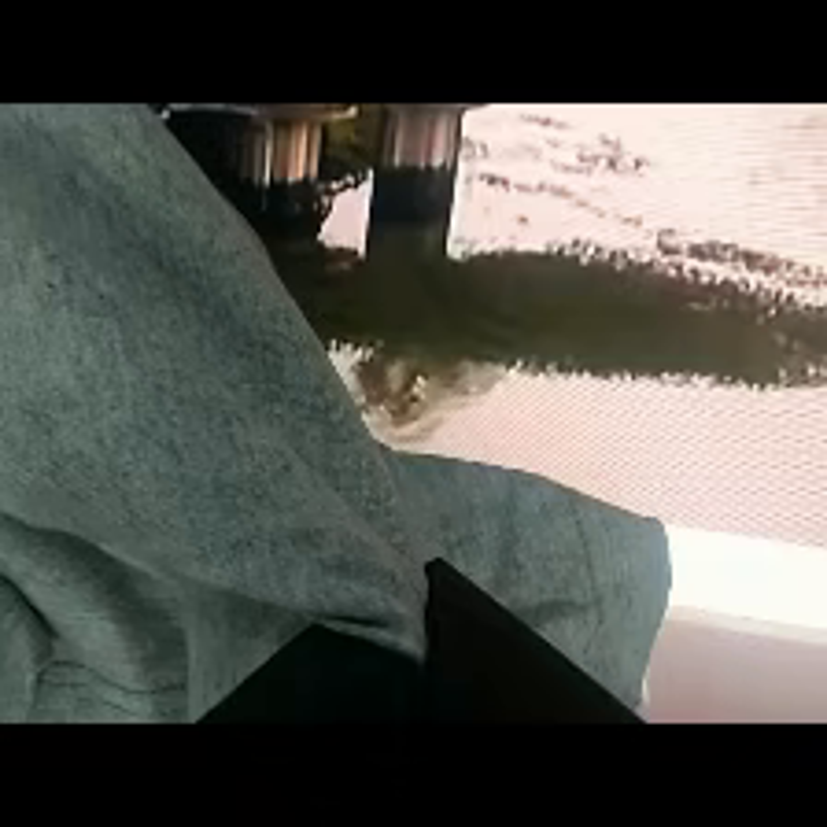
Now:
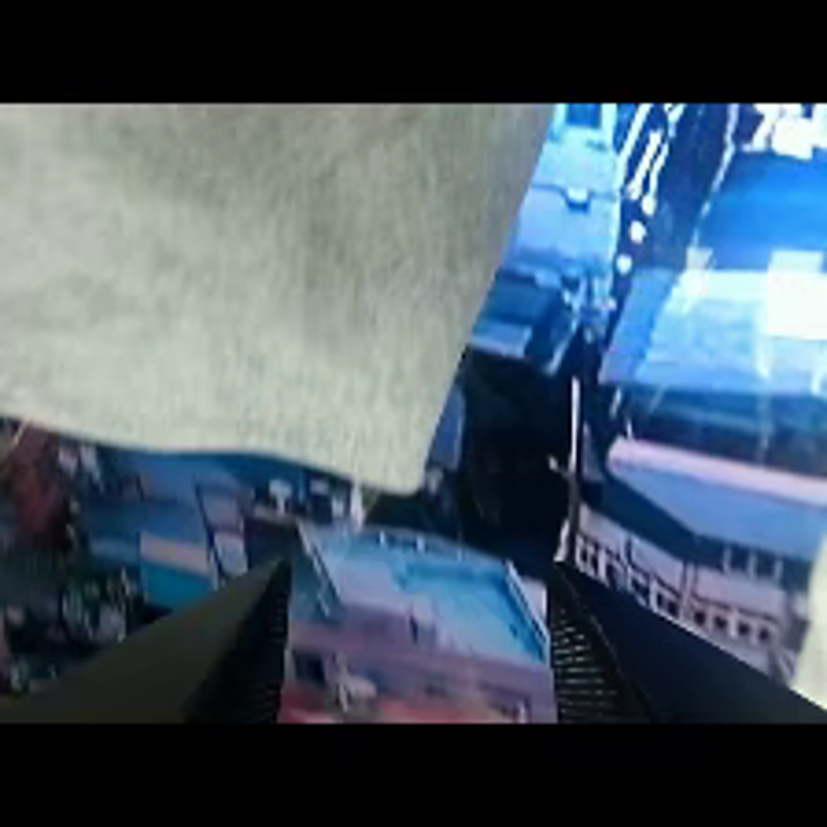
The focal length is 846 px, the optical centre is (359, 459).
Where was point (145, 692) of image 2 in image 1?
on the gripper
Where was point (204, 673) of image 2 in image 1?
on the gripper
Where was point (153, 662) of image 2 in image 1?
on the gripper
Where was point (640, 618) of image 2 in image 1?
on the gripper
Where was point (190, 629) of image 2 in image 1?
on the gripper
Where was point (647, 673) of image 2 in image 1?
on the gripper
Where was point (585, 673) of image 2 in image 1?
on the gripper
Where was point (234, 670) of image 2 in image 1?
on the gripper
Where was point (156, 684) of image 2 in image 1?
on the gripper
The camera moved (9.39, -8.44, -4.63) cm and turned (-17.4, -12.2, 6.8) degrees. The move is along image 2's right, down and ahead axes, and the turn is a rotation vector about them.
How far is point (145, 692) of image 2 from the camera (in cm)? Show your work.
In image 1: it moves with the camera, so can't triangulate
Estimated depth ≈ 10.7 cm
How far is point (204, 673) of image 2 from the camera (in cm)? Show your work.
In image 1: it moves with the camera, so can't triangulate
Estimated depth ≈ 12.1 cm
